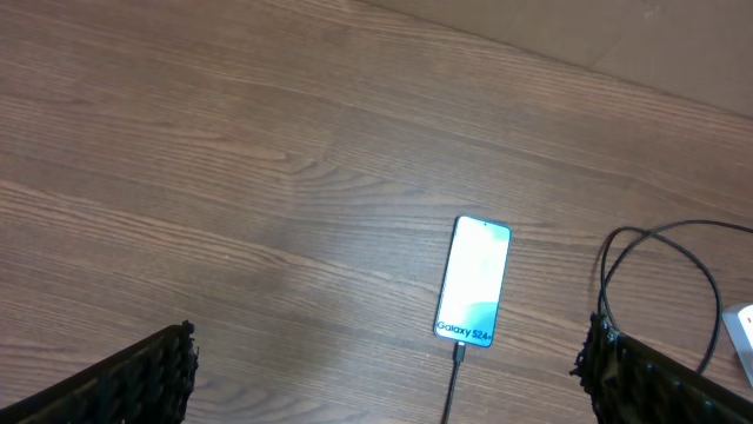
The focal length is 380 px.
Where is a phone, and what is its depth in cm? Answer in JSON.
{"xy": [479, 247], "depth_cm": 49.8}
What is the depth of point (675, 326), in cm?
52.1
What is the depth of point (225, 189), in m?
0.479
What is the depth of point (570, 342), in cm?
49.8
